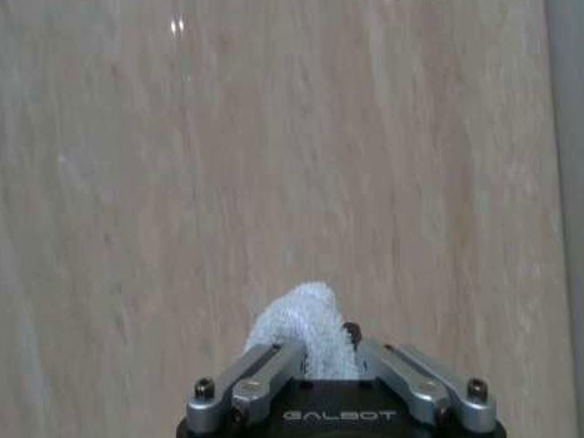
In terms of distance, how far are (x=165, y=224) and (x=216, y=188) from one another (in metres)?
0.032

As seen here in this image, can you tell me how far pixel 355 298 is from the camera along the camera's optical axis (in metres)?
0.246

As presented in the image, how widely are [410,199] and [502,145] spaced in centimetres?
6.8

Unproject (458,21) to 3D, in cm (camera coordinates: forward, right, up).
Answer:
(24.9, 10.5, 9.3)

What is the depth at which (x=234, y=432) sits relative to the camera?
0.117 meters

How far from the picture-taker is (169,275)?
231mm

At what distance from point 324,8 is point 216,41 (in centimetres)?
6.5

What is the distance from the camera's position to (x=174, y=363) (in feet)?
0.767

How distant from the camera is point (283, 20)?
235mm

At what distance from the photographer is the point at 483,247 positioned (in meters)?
0.257

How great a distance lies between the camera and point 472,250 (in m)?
0.256

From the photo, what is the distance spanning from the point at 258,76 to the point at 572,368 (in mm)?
253

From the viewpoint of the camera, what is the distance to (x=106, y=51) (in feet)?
0.733

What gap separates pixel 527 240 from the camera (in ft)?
0.857

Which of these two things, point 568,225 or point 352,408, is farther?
point 568,225

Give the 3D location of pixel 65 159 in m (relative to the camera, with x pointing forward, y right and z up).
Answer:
(0.222, -0.122, 0.024)

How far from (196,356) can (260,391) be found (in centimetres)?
12.0

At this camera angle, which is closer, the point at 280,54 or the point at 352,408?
the point at 352,408

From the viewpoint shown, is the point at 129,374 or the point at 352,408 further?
the point at 129,374

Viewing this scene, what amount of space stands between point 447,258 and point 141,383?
0.190 meters

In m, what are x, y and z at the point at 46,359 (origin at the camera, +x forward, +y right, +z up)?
(0.225, -0.132, -0.057)
